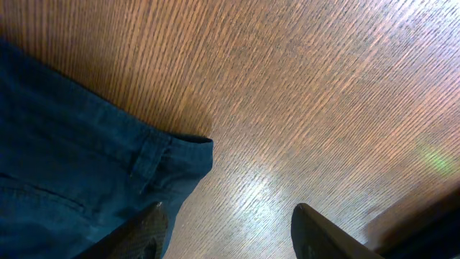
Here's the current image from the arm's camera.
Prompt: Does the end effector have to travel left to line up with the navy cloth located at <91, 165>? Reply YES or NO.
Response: YES

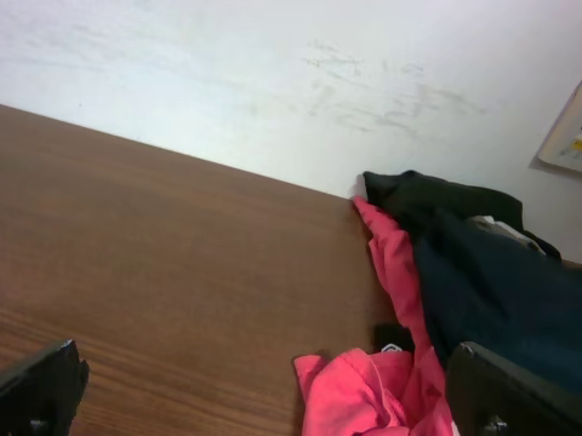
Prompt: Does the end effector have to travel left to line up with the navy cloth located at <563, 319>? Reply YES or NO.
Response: NO

